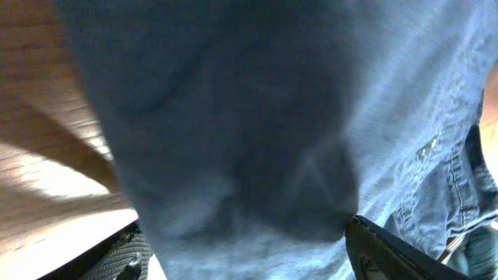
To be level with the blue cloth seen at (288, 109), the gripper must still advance 0.030 meters.
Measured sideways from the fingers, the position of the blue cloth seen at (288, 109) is 0.016 meters right.
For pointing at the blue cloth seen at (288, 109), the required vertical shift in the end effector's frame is up.
